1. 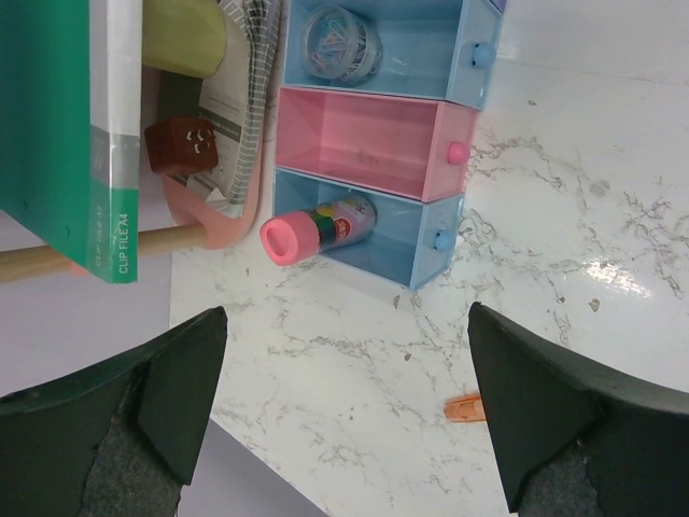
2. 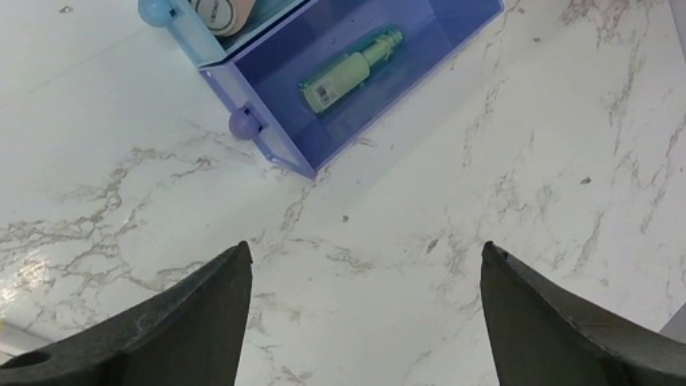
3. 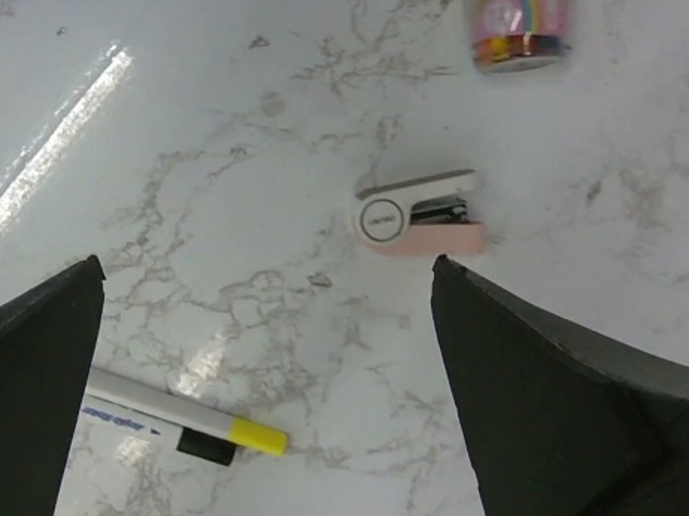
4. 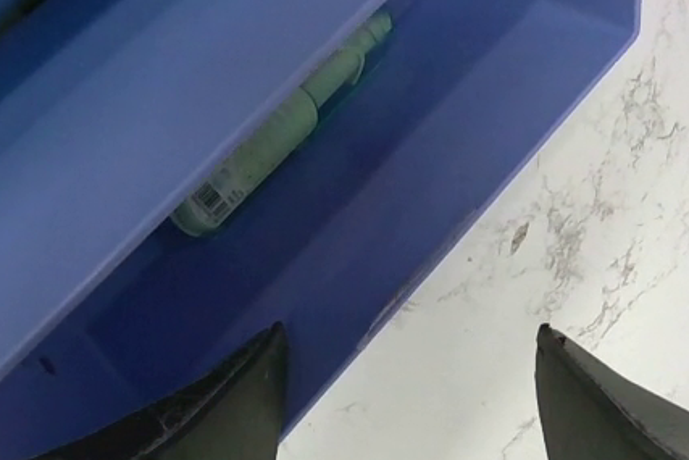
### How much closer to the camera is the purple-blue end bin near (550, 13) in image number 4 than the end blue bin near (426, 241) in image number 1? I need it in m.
0.160 m

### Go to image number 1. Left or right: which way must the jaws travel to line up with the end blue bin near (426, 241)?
right

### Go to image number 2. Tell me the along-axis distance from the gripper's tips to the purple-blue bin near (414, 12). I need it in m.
0.258 m

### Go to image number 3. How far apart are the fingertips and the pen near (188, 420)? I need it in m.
0.189 m

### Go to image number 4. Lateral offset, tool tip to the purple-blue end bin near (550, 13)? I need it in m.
right 0.040 m

